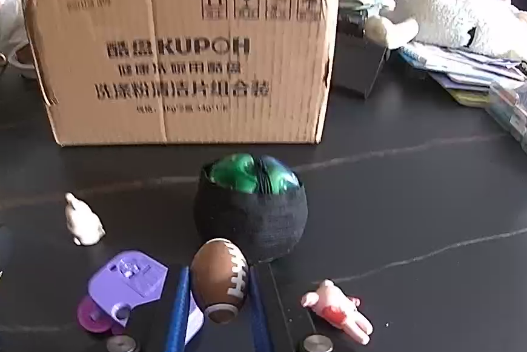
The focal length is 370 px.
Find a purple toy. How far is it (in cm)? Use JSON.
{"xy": [126, 282], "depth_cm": 17.5}
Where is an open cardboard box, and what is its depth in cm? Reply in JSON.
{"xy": [186, 45], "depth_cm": 25.5}
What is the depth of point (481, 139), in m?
0.315
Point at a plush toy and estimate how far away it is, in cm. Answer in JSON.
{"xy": [465, 15], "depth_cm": 39.3}
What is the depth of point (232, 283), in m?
0.111
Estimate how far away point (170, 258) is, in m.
0.221
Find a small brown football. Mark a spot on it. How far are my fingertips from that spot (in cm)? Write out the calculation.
Where the fingertips would meet: pixel (221, 276), depth ≈ 12.9 cm
Small brown football: pixel (223, 276), depth ≈ 11.1 cm
Ahead = object depth − fingertip depth = 11.1 − 12.9 = -1.8 cm
Right of the fingertips ≈ 0.0 cm
Down from the fingertips ≈ -0.5 cm
Straight-line distance = √(ahead² + right² + down²) = √((-1.8)² + 0.0² + (-0.5)²) = 1.9 cm
